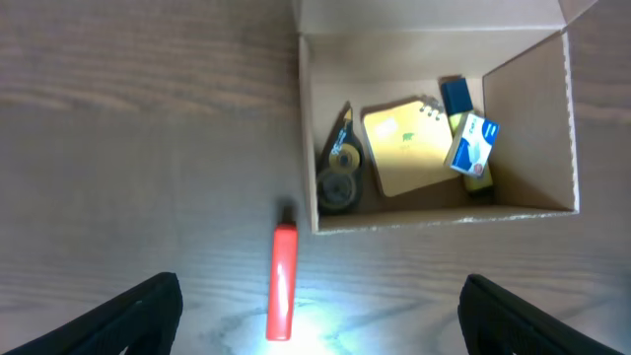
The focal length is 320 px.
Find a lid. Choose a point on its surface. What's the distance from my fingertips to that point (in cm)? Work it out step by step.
Where the fingertips would meet: at (314, 291), depth ≈ 9.5 cm
Lid: at (327, 16), depth ≈ 21.7 cm
Forward = object depth - fingertip depth = 21.7 - 9.5 = 12.2 cm
Right of the fingertips ≈ 0.8 cm
Down from the fingertips ≈ -14.4 cm
Total distance = sqrt(forward^2 + right^2 + down^2) = sqrt(12.2^2 + 0.8^2 + (-14.4)^2) = 18.9 cm
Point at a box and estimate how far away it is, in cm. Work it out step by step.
Pixel: (382, 45)
Edge pixels: (302, 116), (572, 116)
Size in the image = 572 - 302 = 270 px
Physical size ≈ 19.1 cm
Depth = focal length * physical size / size in the image = 320 * 19.1 / 270 = 22.6 cm
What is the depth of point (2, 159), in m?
0.29
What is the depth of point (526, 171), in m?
0.27
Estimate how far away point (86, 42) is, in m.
0.30
